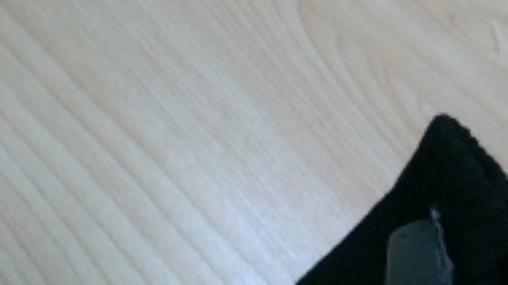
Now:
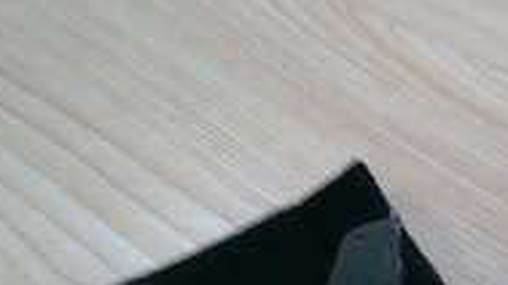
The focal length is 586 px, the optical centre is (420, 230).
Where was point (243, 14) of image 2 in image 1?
[293, 63]
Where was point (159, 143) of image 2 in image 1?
[207, 183]
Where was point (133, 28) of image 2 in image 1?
[196, 58]
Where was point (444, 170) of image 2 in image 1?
hidden
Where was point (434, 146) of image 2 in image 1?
hidden
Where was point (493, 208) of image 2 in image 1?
out of view
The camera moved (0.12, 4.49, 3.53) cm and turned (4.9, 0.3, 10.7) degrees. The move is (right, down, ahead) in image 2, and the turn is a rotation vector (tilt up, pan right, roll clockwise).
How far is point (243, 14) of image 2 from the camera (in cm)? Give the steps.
In image 1: (293, 63)
Lens distortion: small
Corrected for the turn = (293, 63) rotated by (-4.9, -0.3, -10.7) degrees = (268, 142)
Parallax in y = 142 - 14 = 128 px
Pixels from centre = 142 - 230 = -88 px
Depth = (focal length * move down - pixels from centre * move ahead) / parallax = (586 * 4.49 - (-88) * 3.53) / 128 = (2631.14 - (-310.64)) / 128 = 2941.78 / 128 = 23.0 cm
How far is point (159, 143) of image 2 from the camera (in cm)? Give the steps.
In image 1: (207, 183)
Lens distortion: small
Corrected for the turn = (207, 183) rotated by (-4.9, -0.3, -10.7) degrees = (203, 274)
Parallax in y = 274 - 143 = 131 px
Pixels from centre = 274 - 230 = 44 px
Depth = (focal length * move down - pixels from centre * move ahead) / parallax = (586 * 4.49 - 44 * 3.53) / 131 = (2631.14 - 155.32) / 131 = 2475.82 / 131 = 18.9 cm
